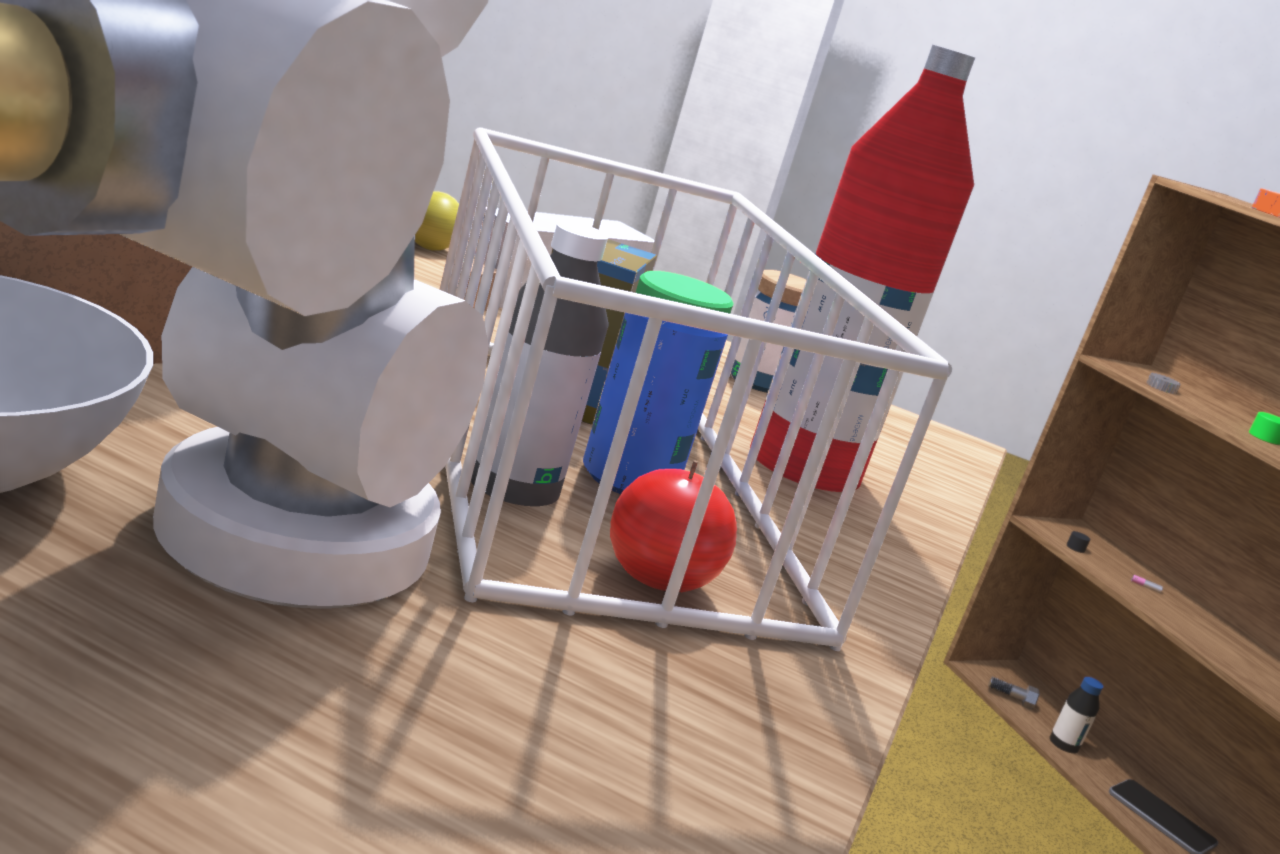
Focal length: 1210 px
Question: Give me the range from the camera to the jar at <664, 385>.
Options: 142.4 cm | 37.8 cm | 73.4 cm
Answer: 73.4 cm

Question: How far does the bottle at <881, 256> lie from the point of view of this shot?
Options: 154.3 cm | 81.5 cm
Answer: 81.5 cm

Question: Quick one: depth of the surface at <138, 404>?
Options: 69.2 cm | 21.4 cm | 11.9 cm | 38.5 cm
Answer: 69.2 cm

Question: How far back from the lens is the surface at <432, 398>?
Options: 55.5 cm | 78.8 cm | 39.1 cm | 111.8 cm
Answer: 55.5 cm

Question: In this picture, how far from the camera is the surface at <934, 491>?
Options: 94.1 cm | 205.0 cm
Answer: 94.1 cm

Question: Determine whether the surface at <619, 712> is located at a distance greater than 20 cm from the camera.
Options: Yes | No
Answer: Yes

